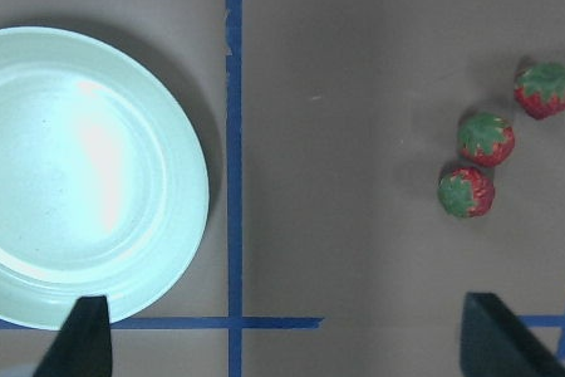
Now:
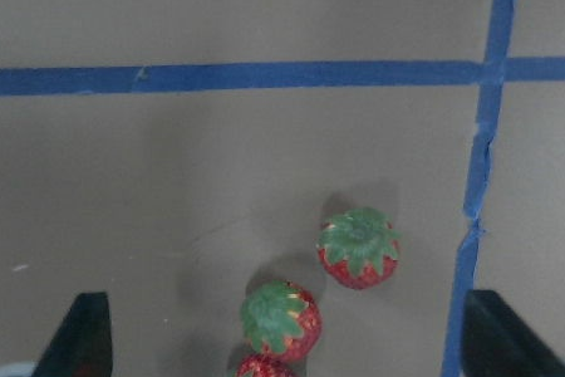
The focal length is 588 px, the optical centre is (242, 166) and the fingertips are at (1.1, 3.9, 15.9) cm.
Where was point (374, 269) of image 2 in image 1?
[559, 98]
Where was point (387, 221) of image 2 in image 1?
out of view
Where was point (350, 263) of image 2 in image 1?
[542, 94]
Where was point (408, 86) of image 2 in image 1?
out of view
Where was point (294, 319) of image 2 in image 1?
[500, 132]
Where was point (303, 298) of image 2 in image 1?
[503, 122]
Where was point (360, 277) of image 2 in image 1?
[548, 104]
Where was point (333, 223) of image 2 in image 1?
[528, 70]
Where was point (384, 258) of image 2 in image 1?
out of view
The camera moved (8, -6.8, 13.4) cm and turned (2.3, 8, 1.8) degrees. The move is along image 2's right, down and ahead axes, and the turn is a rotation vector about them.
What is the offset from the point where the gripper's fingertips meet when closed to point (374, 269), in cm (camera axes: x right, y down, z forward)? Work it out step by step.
In image 1: (559, 98)
Lens distortion: small
Without the rotation = (559, 98) rotated by (-2.3, -8, -1.8) degrees = (457, 117)
Disparity in y = 117 - 269 = -152 px
Pixels from centre = 117 - 166 = -49 px
Depth = (focal length * move down - pixels from centre * move ahead) / disparity = (588 * (-6.8) - (-49) * 13.4) / (-152) = (-3998.4 - (-656.6)) / (-152) = -3341.8 / (-152) = 22.0 cm
Right of the camera = (x - centre x) * depth / focal length = (374 - 242) * 22.0 / 588 = 4.9 cm
Down from the camera = (y - centre y) * depth / focal length = (269 - 166) * 22.0 / 588 = 3.9 cm
Offset = (right, down, depth) - fingertips = (4.9, 3.9, 22.0) - (1.1, 3.9, 15.9) = (3.8, 0.0, 6.1) cm
Between the fingers? no
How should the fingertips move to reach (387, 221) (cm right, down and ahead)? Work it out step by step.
In image 1: out of view, so can't triangulate
Estimated depth ~ 22.6 cm
Right of the camera = (x - centre x) * depth / focal length = (387 - 242) * 22.6 / 588 = 5.6 cm
Down from the camera = (y - centre y) * depth / focal length = (221 - 166) * 22.6 / 588 = 2.1 cm
Offset = (right, down, depth) - fingertips = (5.6, 2.1, 22.6) - (1.1, 3.9, 15.9) = (4.5, -1.8, 6.7) cm
Between the fingers? no
